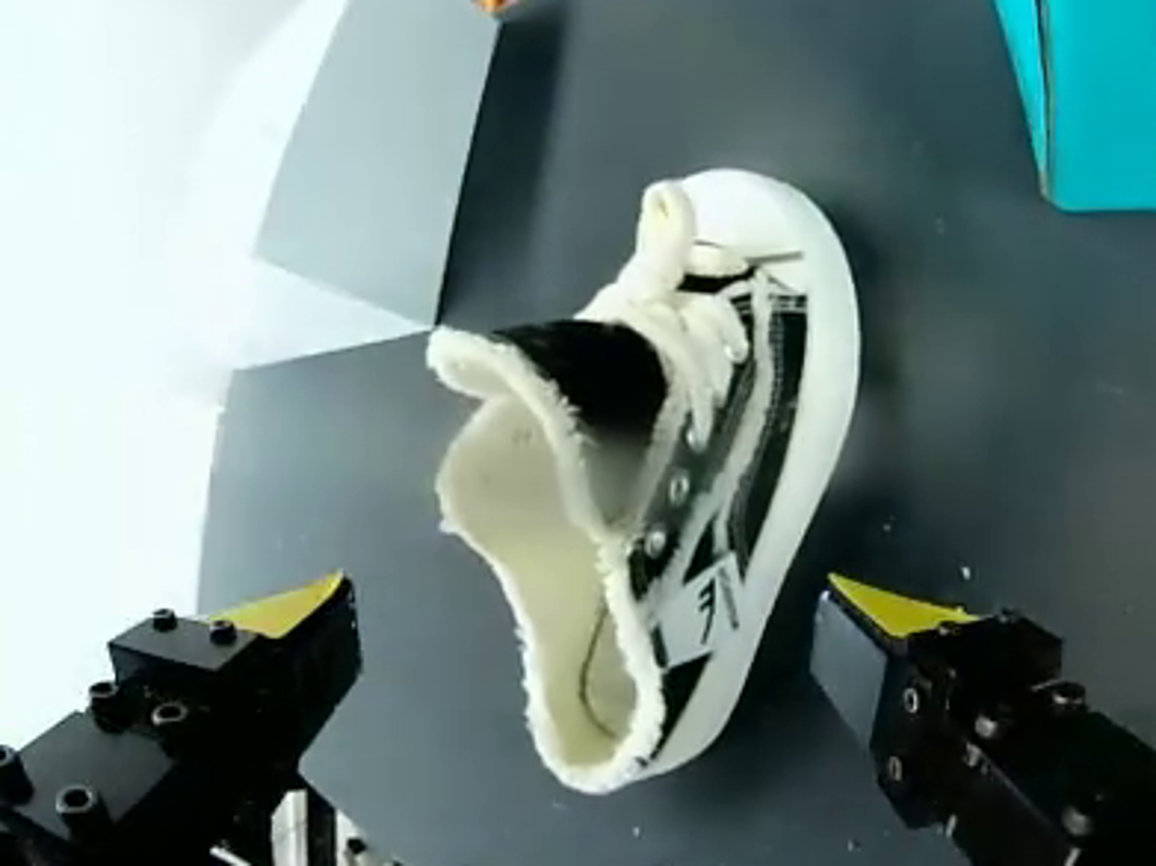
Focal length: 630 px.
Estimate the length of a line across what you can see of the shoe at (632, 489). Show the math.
True size ~ 15.3 cm
Opposite edges: (478, 554), (852, 398)
Size in pixels = sqrt((852 - 478)**2 + (554 - 398)**2) = 405 px
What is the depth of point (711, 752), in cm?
22.7
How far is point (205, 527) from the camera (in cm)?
63.0
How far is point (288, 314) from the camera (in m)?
0.41
